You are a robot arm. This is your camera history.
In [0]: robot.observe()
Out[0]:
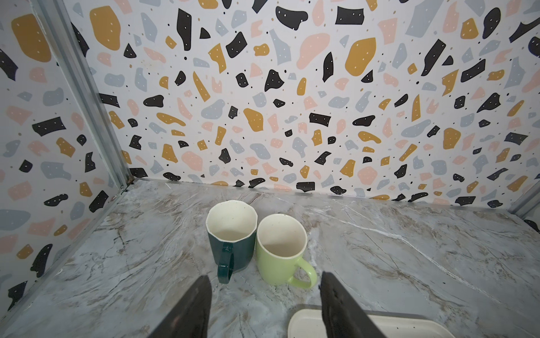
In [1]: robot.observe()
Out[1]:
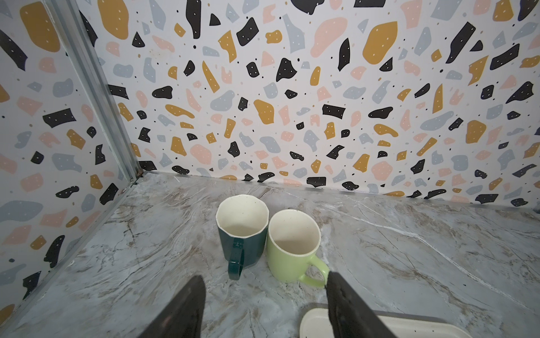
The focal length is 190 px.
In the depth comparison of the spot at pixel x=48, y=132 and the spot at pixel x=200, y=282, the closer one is the spot at pixel x=200, y=282.
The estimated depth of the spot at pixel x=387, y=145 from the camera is 48.5 cm.
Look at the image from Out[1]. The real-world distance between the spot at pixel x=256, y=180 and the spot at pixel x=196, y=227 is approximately 21.8 cm.
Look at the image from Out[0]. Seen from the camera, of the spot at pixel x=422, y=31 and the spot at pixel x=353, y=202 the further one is the spot at pixel x=353, y=202.
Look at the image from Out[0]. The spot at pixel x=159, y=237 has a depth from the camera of 40.3 cm.
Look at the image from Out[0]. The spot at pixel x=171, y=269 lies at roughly 35.5 cm from the camera.
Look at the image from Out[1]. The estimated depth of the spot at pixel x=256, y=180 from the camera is 56.9 cm.
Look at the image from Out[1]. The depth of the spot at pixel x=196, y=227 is 41.1 cm.
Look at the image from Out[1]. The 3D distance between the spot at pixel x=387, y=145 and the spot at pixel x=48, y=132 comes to 72.3 cm.
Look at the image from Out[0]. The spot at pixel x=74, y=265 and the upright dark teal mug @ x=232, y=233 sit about 28.9 cm from each other.
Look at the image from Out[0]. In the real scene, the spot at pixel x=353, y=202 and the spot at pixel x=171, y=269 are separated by 47.5 cm, point to point.
